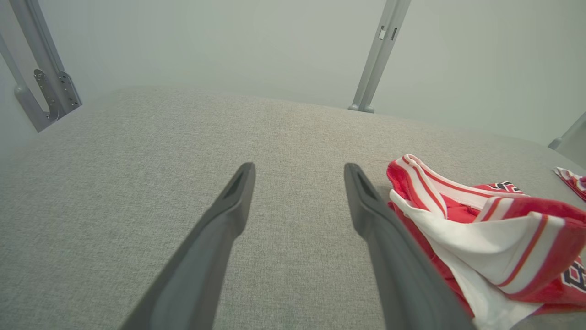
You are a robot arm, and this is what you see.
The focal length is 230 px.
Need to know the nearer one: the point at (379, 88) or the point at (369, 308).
The point at (369, 308).
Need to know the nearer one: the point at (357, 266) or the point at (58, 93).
The point at (357, 266).
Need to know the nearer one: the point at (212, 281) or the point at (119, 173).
The point at (212, 281).
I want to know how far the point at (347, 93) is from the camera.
Around 763 millimetres.
